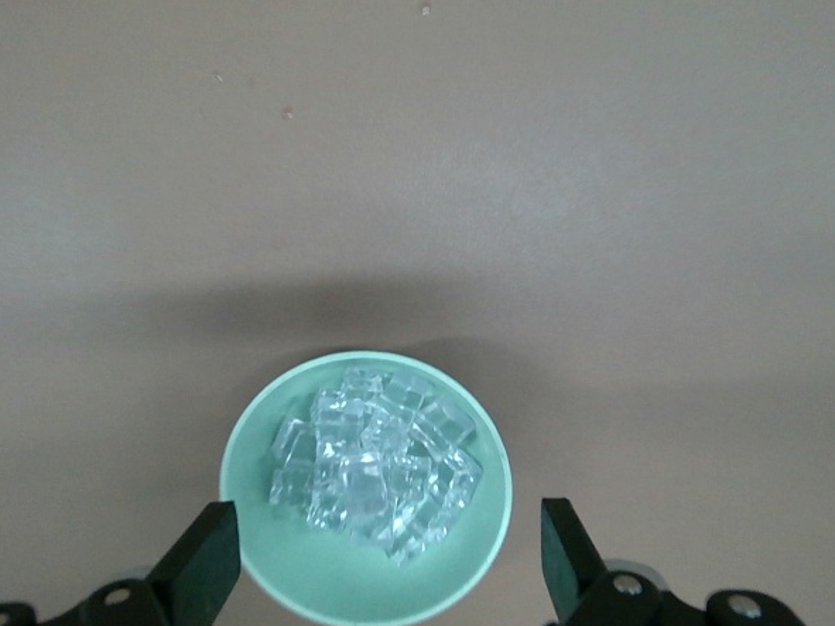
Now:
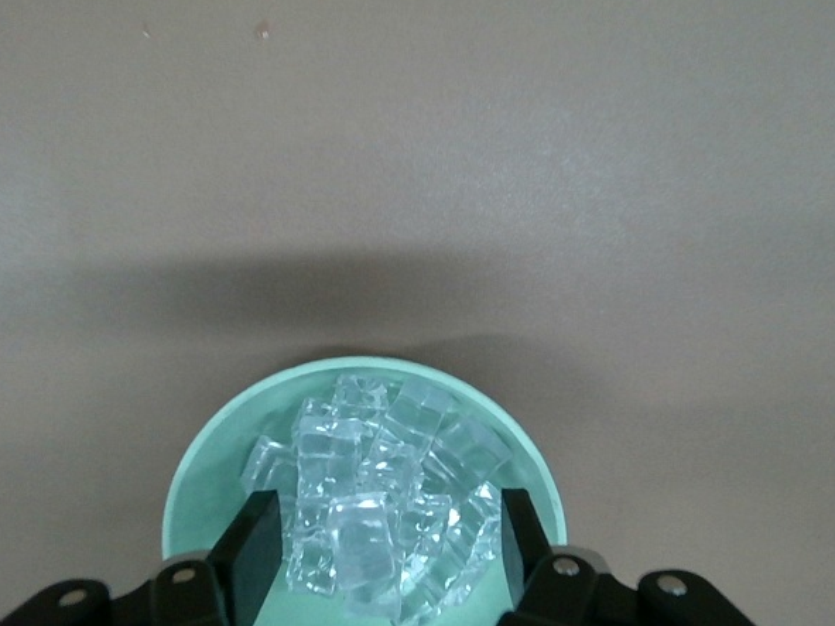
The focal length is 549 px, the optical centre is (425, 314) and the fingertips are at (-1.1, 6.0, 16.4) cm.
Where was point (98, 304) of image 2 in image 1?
[160, 317]
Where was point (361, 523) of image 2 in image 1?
[364, 472]
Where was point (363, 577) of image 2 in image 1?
[365, 518]
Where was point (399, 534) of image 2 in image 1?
[391, 485]
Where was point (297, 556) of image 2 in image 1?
[315, 504]
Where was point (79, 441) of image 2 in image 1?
[145, 425]
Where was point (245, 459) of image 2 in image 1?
[275, 433]
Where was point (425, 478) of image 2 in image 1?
[411, 444]
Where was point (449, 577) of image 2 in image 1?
[430, 519]
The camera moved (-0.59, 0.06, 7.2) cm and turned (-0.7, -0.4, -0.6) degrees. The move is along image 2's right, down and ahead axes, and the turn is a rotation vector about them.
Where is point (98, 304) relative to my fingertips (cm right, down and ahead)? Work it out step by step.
In image 1: (160, 317)
Lens distortion: small
Without the rotation = (160, 317) rotated by (0.7, 0.4, 0.6) degrees = (165, 308)
Parallax in x = 165 - 98 = 67 px
Pixels from centre = 165 - 425 = -260 px
Depth = (focal length * move right - pixels from centre * move ahead) / parallax = (549 * (-0.59) - (-260) * 7.2) / 67 = (-323.91 - (-1872)) / 67 = 1548.09 / 67 = 23.1 cm
Right of the camera = (x - centre x) * depth / focal length = (98 - 425) * 23.1 / 549 = -13.8 cm
Down from the camera = (y - centre y) * depth / focal length = (304 - 314) * 23.1 / 549 = -0.4 cm
Offset = (right, down, depth) - fingertips = (-13.8, -0.4, 23.1) - (-1.1, 6.0, 16.4) = (-12.7, -6.4, 6.7) cm
Would closing now pinch that exact spot? no
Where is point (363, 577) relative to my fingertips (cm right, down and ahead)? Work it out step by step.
In image 1: (365, 518)
Lens distortion: small
Without the rotation = (365, 518) rotated by (0.7, 0.4, 0.6) degrees = (367, 510)
Parallax in y = 510 - 577 = -67 px
Pixels from centre = 510 - 314 = 196 px
Depth = (focal length * move down - pixels from centre * move ahead) / parallax = (549 * 0.06 - 196 * 7.2) / (-67) = (32.94 - 1411.2) / (-67) = -1378.26 / (-67) = 20.6 cm
Right of the camera = (x - centre x) * depth / focal length = (363 - 425) * 20.6 / 549 = -2.3 cm
Down from the camera = (y - centre y) * depth / focal length = (577 - 314) * 20.6 / 549 = 9.9 cm
Offset = (right, down, depth) - fingertips = (-2.3, 9.9, 20.6) - (-1.1, 6.0, 16.4) = (-1.2, 3.9, 4.2) cm
Would closing now pinch that exact spot? no
